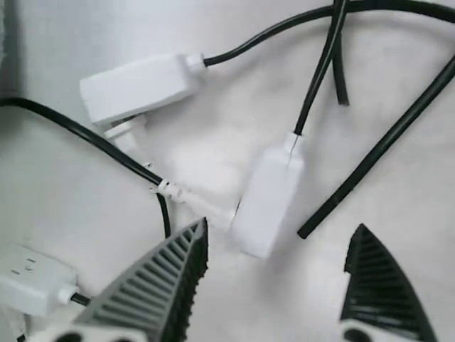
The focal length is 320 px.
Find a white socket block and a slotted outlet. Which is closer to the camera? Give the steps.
White socket block: at (266, 199), depth ≈ 13.8 cm
Slotted outlet: at (32, 274), depth ≈ 18.1 cm
Comparison: 13.8 < 18.1
Closer to the camera: white socket block
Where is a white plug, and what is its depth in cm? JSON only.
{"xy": [191, 197], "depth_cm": 15.0}
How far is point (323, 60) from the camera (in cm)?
11.9
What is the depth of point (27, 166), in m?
0.169
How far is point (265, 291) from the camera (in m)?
0.159
